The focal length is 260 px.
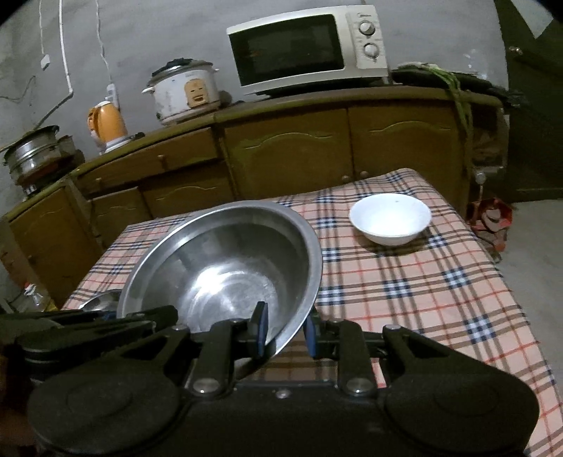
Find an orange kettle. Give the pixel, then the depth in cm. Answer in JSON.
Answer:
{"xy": [107, 127], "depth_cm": 84.3}

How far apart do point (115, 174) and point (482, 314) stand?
1.128 metres

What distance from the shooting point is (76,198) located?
90.8cm

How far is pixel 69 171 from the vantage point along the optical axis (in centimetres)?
112.6

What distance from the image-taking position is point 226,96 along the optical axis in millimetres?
1072

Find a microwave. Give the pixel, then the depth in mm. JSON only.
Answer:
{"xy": [306, 46], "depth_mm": 599}

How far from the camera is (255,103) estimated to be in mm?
672

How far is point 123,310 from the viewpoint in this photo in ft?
0.546

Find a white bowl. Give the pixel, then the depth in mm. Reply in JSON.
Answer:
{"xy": [391, 218], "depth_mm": 477}

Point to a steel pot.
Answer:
(33,156)

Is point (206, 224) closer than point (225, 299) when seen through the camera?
No

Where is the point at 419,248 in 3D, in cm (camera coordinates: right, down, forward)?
(23.9, 0.3, 41.4)

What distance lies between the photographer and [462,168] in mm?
660

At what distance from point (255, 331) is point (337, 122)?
69.5 cm

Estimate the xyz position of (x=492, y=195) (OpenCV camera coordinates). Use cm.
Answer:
(86.7, -21.3, 81.5)

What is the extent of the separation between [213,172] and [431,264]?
687 mm

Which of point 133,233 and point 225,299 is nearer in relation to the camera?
point 225,299

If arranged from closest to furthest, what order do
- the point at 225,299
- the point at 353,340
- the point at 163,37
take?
the point at 353,340 → the point at 225,299 → the point at 163,37

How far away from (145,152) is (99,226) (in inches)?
19.91

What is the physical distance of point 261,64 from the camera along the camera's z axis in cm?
65.2

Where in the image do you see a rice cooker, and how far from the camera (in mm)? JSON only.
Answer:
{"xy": [185, 91], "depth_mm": 785}

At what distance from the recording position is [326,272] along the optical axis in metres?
0.421
